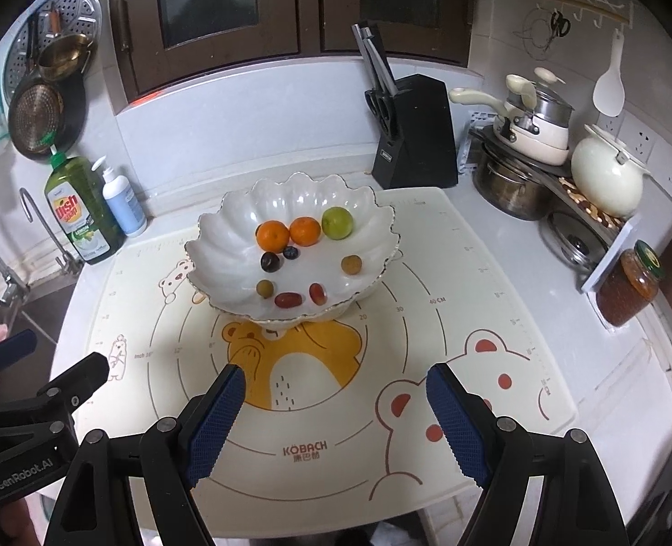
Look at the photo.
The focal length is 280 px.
The distance between the lens and point (269,340) is 32 cm.
The camera is separated from point (528,244) by 44 cm.
From the lens, point (312,473) is about 22 cm away.
Looking at point (529,124) and point (229,515), the one further back is point (529,124).
From the lens, point (303,296) is about 35 cm away.
The distance between the lens and point (475,304) is 35 cm.
